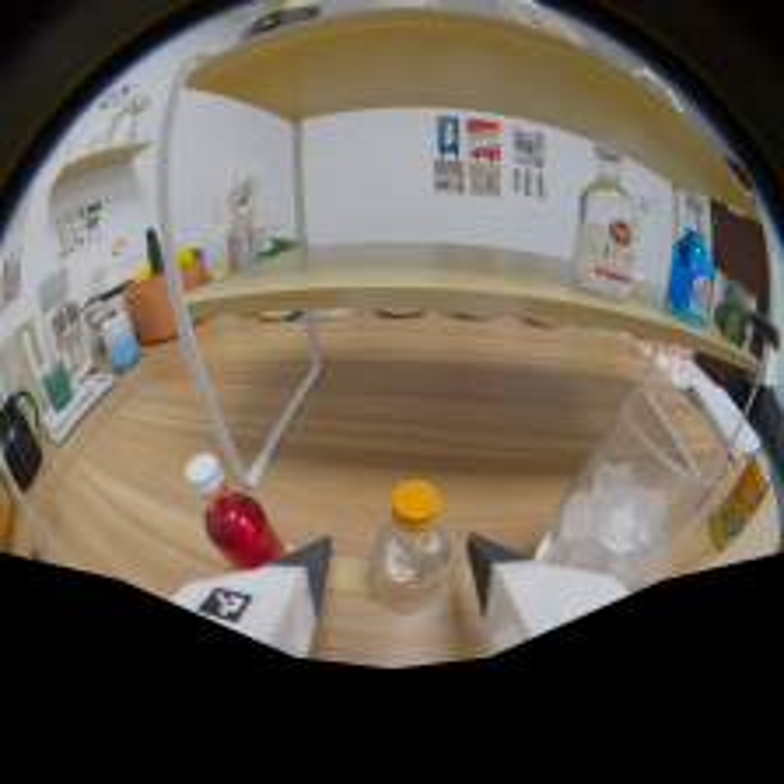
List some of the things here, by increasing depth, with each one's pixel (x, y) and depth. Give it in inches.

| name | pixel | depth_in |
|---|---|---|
| clear glass liquor bottle | [607, 232] | 4.2 |
| clear bottle with orange cap | [411, 551] | 4.7 |
| red liquid bottle | [239, 526] | 5.1 |
| orange container | [148, 302] | 17.8 |

